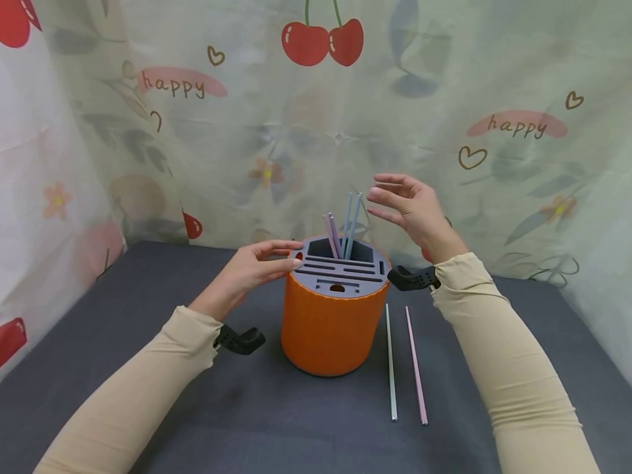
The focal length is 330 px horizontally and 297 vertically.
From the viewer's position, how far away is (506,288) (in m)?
0.764

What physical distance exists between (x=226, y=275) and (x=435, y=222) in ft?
0.894

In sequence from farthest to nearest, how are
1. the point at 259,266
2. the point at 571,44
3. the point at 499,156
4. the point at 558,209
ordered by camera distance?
the point at 558,209 > the point at 499,156 > the point at 571,44 > the point at 259,266

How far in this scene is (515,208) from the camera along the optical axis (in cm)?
66.0

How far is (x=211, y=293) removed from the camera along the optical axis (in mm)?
404

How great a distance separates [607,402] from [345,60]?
76.6 cm

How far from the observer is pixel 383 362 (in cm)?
55.7

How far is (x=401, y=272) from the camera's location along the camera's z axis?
1.368ft

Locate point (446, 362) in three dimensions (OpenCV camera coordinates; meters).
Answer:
(0.227, 0.242, 0.560)

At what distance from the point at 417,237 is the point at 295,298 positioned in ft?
0.602

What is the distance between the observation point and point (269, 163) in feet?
2.183

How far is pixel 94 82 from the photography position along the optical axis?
24.23 inches

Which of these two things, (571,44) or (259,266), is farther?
(571,44)

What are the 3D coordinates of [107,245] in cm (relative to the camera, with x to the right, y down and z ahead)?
(-42.5, 2.0, 69.0)

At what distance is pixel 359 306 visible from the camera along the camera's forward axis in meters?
0.420

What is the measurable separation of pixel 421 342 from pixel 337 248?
0.290 meters

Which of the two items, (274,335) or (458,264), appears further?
(274,335)

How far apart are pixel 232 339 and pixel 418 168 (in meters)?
0.468

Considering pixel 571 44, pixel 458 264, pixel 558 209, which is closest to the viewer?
pixel 458 264

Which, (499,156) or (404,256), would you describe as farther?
(404,256)

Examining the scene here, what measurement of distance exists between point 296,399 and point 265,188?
0.441 meters

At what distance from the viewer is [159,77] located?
21.80 inches

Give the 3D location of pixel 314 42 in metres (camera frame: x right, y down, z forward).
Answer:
(-0.001, -0.348, 0.529)
